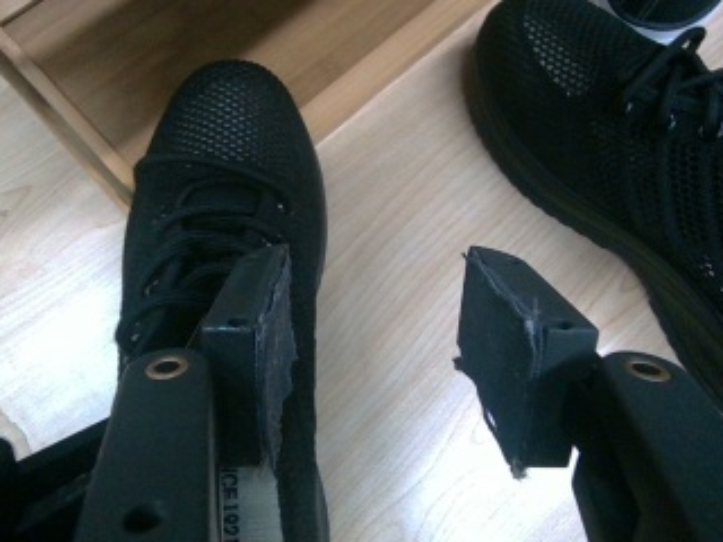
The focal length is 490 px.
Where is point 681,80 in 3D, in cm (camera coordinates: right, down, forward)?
(14.3, -8.6, 22.7)

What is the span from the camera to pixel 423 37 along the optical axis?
0.313 meters

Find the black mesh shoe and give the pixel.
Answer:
[227, 226]

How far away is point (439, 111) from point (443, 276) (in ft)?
0.348

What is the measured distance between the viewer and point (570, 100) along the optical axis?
24.4 centimetres

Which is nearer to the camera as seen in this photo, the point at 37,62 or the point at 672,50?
the point at 672,50

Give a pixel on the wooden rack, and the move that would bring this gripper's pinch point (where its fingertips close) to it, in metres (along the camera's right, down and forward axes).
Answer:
(193, 44), offset (-0.111, -0.154, 0.194)

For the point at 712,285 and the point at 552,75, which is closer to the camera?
the point at 712,285

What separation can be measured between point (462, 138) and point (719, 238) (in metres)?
0.141

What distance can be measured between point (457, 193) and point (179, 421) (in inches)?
9.83

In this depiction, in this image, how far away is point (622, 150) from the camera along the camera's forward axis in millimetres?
229

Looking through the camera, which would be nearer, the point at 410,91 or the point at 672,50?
the point at 672,50

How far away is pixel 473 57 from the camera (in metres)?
0.288

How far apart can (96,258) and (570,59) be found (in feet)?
0.893

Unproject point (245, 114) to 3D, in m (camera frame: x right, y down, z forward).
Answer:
(-0.054, -0.073, 0.224)

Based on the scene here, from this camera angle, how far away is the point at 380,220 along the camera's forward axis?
281 mm

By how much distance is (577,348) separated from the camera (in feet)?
0.250

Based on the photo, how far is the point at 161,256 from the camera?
0.546 ft

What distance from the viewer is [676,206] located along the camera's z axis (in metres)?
0.219
